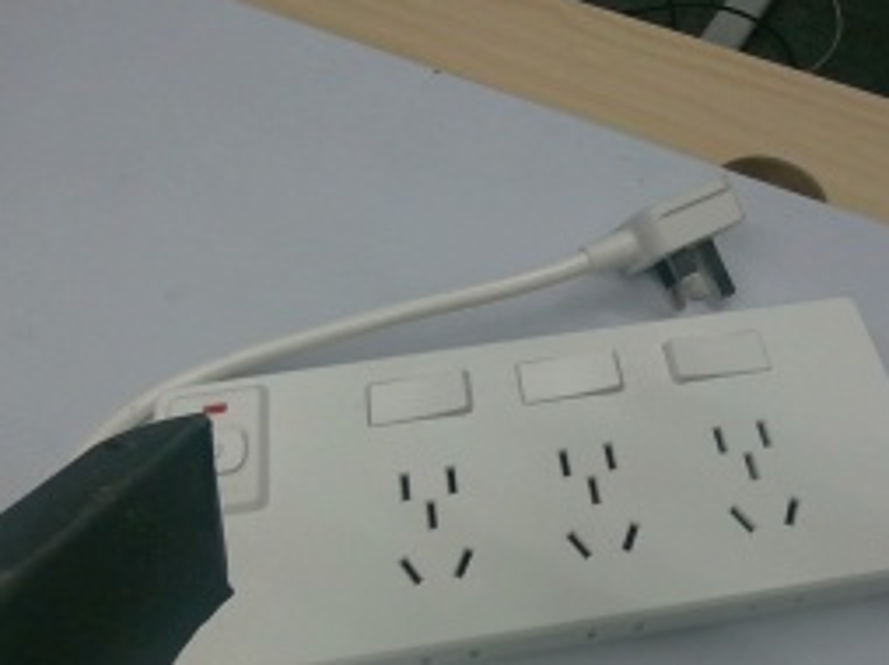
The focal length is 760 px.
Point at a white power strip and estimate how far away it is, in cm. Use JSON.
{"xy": [586, 488], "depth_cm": 20.6}
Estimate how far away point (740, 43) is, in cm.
126.6
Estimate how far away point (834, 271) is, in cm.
27.0
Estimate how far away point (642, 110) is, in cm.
34.5
